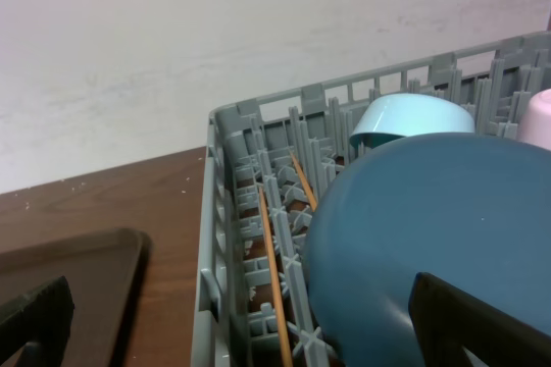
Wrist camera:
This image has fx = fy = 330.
Operator: Along the gripper's forward direction, how far do the fingertips have left to the plate @ 439,245? (Unit: cm)
Robot: Approximately 6.8 centimetres
Operator: If I wanted my jaws lined up with the plate @ 439,245, how far would I slide sideways? (Unit: cm)
Robot: Right: 10.0 centimetres
